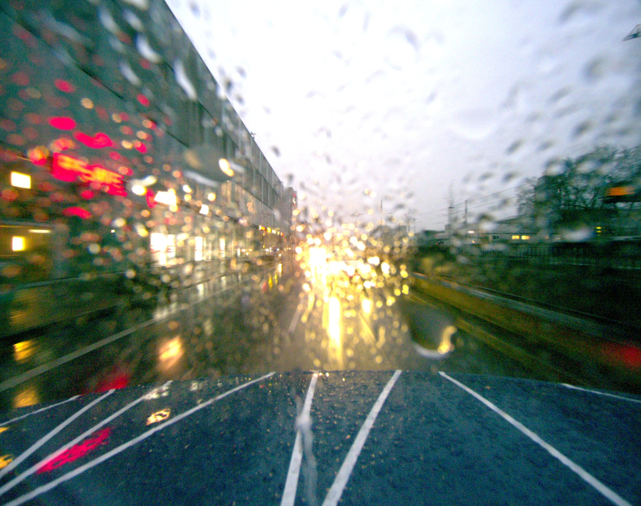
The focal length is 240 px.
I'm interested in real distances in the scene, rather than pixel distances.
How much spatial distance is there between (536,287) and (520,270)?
1.87 m

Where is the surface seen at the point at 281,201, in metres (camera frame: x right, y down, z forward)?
(-9.52, -12.70, 59.28)

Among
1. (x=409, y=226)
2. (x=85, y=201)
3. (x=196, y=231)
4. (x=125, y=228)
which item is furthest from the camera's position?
(x=409, y=226)

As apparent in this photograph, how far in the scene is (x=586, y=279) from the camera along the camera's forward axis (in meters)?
8.46

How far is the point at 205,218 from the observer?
21122 mm

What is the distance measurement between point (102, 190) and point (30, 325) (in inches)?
332

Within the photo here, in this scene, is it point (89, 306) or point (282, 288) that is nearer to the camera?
point (89, 306)

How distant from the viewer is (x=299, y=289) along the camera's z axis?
31.3 ft

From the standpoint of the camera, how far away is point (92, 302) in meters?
7.50

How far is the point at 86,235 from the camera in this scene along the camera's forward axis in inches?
423

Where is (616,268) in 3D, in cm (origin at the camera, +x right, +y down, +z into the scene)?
(1138, 61, 958)

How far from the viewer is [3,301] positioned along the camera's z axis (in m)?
4.98

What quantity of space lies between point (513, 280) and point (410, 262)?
20.6 ft

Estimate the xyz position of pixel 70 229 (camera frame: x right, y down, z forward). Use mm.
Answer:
(-10470, -990, 10045)

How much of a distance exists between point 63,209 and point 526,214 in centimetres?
6683

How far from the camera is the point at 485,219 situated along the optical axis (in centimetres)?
3899

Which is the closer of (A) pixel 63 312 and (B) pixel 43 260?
(A) pixel 63 312

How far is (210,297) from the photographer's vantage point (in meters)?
8.72

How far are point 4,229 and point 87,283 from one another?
3447 mm

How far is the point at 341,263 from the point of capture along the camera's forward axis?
35.7ft

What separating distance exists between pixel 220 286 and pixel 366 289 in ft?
31.1

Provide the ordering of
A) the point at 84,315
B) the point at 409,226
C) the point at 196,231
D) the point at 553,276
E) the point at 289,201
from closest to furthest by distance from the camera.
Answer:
1. the point at 84,315
2. the point at 553,276
3. the point at 196,231
4. the point at 409,226
5. the point at 289,201

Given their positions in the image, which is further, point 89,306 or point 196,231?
point 196,231
